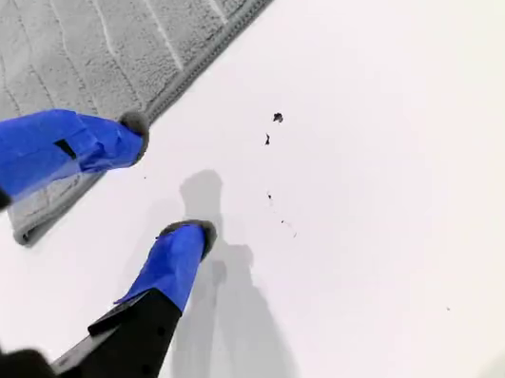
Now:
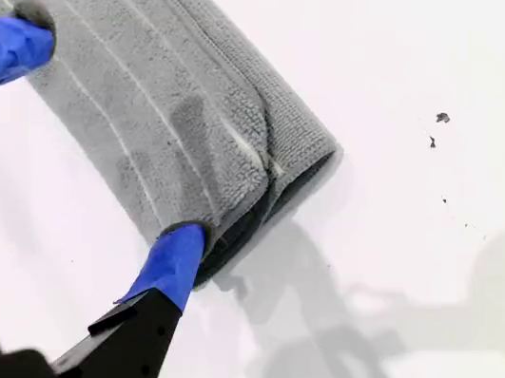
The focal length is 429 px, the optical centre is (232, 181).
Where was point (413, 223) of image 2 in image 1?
[241, 218]
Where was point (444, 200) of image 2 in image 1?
[269, 196]
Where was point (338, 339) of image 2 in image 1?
hidden
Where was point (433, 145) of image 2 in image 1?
[267, 143]
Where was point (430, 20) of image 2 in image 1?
[282, 30]
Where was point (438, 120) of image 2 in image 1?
[274, 119]
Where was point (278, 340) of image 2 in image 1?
hidden
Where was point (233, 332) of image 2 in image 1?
[75, 325]
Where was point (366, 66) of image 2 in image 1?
[229, 67]
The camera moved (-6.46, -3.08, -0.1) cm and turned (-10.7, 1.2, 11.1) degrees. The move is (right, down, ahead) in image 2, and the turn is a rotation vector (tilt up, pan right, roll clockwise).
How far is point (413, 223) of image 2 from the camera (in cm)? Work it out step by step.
Same point in image 1: (241, 218)
Lens distortion: small
Corrected for the turn = (241, 218) rotated by (10.7, -1.2, -11.1) degrees = (231, 137)
Disparity in x = 231 − 413 = -182 px
Pixels from centre = 231 − 232 = -1 px
Depth = (focal length × move right − pixels from centre × move ahead) / disparity = (429 × (-6.46) − (-1) × (-0.1)) / (-182) = (-2771.34 − 0.1) / (-182) = -2771.44 / (-182) = 15.2 cm
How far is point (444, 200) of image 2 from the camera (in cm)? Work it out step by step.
Same point in image 1: (269, 196)
Lens distortion: small
Corrected for the turn = (269, 196) rotated by (10.7, -1.2, -11.1) degrees = (255, 109)
Disparity in x = 255 − 444 = -189 px
Pixels from centre = 255 − 232 = 23 px
Depth = (focal length × move right − pixels from centre × move ahead) / disparity = (429 × (-6.46) − 23 × (-0.1)) / (-189) = (-2771.34 − (-2.3)) / (-189) = -2769.04 / (-189) = 14.7 cm
